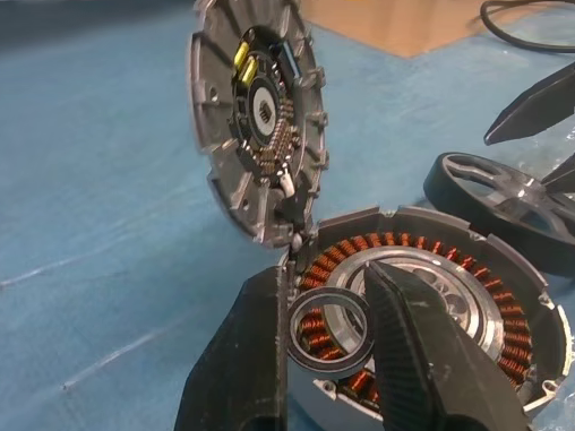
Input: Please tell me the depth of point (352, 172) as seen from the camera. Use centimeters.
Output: 26.1 centimeters
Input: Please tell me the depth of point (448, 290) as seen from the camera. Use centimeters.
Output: 15.2 centimeters
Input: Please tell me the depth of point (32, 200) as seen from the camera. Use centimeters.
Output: 22.6 centimeters
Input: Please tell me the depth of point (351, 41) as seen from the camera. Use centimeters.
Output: 42.7 centimeters
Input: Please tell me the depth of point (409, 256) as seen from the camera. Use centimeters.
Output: 16.3 centimeters
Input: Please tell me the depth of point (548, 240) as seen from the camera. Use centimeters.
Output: 18.0 centimeters
